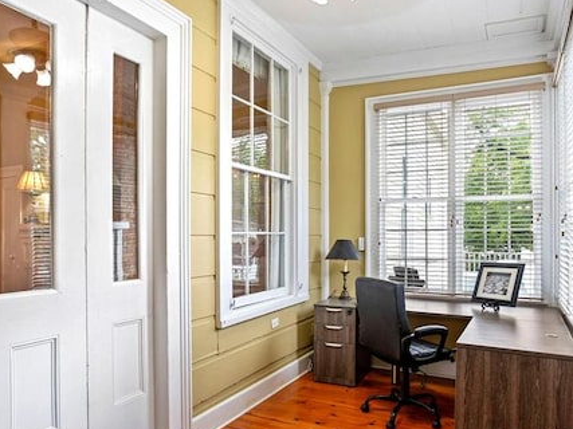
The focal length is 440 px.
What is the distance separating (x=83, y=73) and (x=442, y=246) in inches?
117

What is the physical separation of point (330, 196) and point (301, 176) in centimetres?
54

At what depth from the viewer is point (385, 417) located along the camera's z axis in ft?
9.36

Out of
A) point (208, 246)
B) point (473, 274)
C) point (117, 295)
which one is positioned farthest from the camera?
point (473, 274)

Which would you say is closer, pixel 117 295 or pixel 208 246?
pixel 117 295

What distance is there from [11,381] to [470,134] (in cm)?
351

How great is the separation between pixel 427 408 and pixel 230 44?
2689mm

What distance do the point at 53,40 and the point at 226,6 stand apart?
3.96ft

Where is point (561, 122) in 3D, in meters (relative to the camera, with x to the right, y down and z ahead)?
(1.95, -0.65, 3.03)

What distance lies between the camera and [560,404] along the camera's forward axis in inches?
77.8

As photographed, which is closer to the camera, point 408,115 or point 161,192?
point 161,192

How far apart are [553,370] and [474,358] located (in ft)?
1.17

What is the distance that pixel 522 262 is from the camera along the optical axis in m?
3.42

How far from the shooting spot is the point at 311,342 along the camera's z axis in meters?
3.95

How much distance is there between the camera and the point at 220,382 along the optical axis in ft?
9.18

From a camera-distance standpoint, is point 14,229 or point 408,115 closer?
point 14,229

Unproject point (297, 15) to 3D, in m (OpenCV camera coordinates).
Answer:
(0.08, -1.42, 3.22)

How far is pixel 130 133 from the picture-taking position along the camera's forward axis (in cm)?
238

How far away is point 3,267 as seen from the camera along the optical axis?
183 cm

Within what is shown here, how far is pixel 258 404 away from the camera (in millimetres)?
3099

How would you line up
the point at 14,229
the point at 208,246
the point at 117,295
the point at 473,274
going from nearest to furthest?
the point at 14,229
the point at 117,295
the point at 208,246
the point at 473,274

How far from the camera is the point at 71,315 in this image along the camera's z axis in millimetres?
2026

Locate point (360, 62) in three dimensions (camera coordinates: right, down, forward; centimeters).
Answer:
(67, -137, 402)
